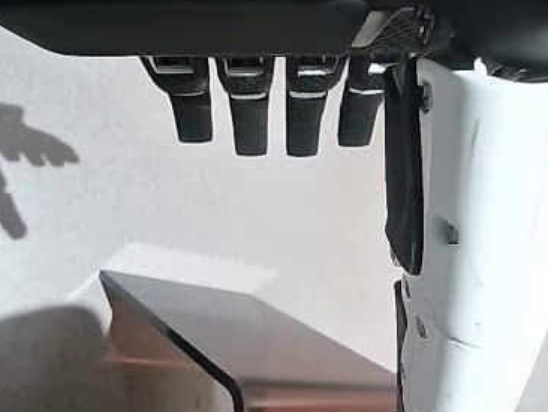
Estimate depth: the spot at (x=29, y=122). Round it. Don't use digits.
Sixty-two centimetres
Am I right that the spot at (x=316, y=300) is closer to the camera than the spot at (x=101, y=195), or not?
No
Give the depth of the spot at (x=355, y=168) relative to the camera. Round it. Don't use digits.
One hundred centimetres
What is the Euclidean distance between the spot at (x=71, y=334) and the spot at (x=316, y=300)? Round it. Don't use digits.
Forty-five centimetres
The spot at (x=184, y=325) is how far from the spot at (x=285, y=161)? Round it. Don't use digits.
Forty-three centimetres
For this image, is the camera closer to the spot at (x=285, y=161) or not, when compared with the spot at (x=71, y=334)?
No
Find the depth of the spot at (x=184, y=325). Round it. Don't use digits.
Fifty-three centimetres
